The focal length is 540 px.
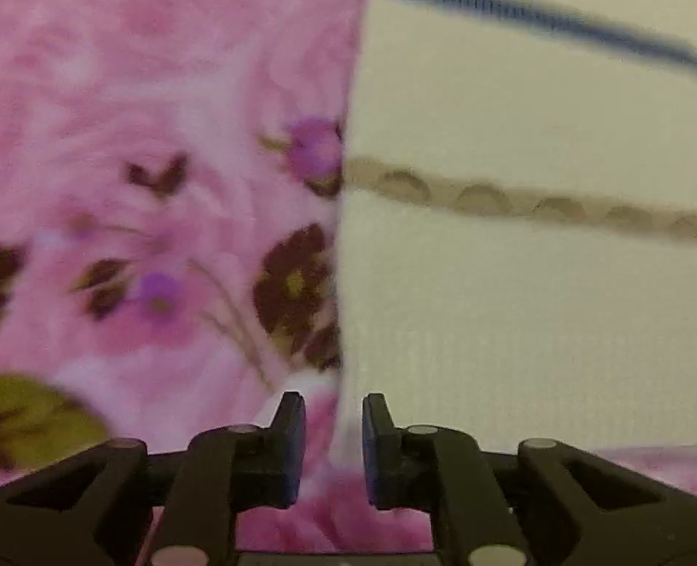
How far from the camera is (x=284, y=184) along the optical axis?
0.228 meters

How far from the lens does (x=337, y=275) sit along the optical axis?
0.717ft

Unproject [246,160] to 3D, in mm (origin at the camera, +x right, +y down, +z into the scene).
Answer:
(-45, -54, 230)

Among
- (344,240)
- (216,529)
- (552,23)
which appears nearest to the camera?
(216,529)

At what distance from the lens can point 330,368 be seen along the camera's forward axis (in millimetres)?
209

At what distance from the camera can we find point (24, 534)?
6.0 centimetres

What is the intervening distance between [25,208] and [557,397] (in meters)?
0.251

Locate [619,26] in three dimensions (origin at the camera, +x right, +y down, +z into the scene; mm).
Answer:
(158, -148, 263)

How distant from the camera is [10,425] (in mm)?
193

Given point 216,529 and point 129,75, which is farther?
point 129,75

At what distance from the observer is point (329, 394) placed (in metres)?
0.207

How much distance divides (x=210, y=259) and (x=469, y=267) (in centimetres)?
10.6

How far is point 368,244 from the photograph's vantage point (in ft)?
0.727

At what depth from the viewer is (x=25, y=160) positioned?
0.223m

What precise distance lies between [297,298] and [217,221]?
0.155 feet

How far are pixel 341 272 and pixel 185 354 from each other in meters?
0.070

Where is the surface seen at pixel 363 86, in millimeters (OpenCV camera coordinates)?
(7, -91, 240)

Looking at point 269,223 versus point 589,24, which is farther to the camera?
point 589,24

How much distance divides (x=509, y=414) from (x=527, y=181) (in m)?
0.103

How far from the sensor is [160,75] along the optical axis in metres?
0.239

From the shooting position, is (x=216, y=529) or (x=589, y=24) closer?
(x=216, y=529)

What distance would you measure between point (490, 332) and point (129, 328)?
14.7cm

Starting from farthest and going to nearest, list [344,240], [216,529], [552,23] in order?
[552,23], [344,240], [216,529]
